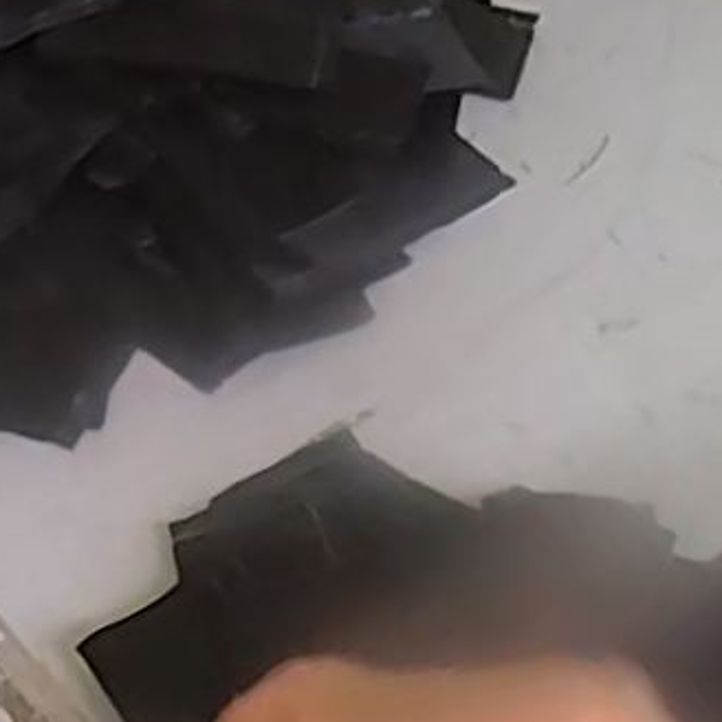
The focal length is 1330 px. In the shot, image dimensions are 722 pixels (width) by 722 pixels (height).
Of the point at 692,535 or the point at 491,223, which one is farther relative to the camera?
the point at 491,223

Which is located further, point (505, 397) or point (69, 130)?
point (69, 130)

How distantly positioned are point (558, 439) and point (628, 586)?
0.07 m

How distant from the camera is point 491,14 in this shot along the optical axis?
1.915 feet

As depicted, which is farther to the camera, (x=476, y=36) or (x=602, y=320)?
(x=476, y=36)

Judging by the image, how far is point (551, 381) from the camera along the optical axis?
1.539 feet

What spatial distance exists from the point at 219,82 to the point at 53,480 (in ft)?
0.57

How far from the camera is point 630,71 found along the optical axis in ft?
1.86

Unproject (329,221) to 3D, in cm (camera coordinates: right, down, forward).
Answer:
(-1.2, -5.3, 50.0)

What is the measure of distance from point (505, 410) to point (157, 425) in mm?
120

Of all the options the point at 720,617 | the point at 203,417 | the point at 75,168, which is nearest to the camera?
the point at 720,617

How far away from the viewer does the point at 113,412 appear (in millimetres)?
460

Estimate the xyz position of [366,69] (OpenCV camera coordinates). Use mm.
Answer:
(2, -120, 545)

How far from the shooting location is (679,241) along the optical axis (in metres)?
0.51

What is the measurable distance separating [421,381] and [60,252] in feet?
0.48

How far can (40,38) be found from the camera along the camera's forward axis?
1.707 ft

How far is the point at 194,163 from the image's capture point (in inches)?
20.03

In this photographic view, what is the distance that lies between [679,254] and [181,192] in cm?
19.2

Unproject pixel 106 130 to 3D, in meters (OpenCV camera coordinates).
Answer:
(-0.098, -0.089, 0.514)

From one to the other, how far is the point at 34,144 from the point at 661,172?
0.25 metres

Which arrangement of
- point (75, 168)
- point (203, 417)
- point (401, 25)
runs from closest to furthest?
1. point (203, 417)
2. point (75, 168)
3. point (401, 25)

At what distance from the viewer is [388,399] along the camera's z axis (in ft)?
1.52

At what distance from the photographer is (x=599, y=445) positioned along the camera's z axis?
1.480 ft
